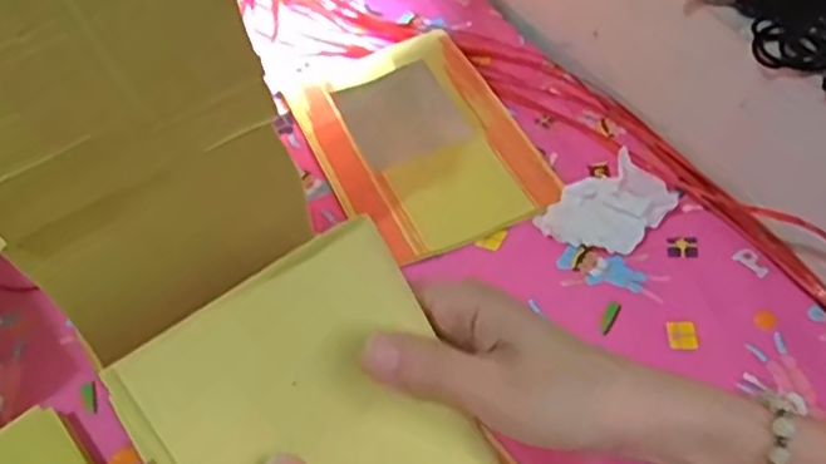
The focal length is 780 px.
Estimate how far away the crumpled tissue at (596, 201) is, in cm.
56.2
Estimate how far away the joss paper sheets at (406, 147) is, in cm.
63.1
